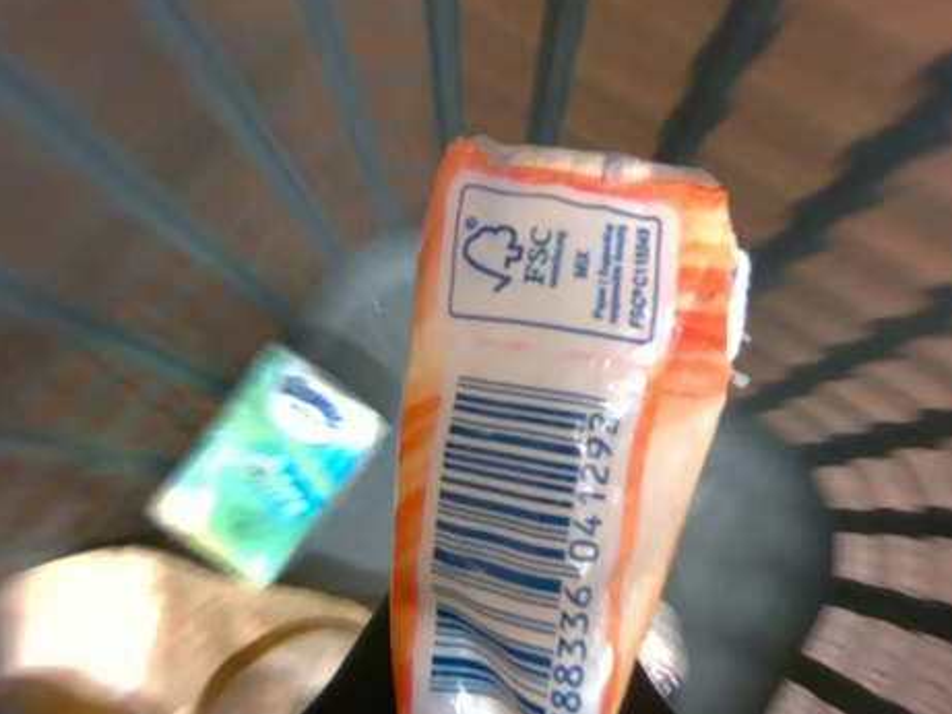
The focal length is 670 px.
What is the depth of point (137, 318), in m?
0.191
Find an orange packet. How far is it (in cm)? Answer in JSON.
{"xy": [585, 265], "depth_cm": 5.9}
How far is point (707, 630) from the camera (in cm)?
25.5
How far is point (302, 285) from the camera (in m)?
0.256
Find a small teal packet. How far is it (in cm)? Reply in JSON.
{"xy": [292, 434], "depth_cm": 24.5}
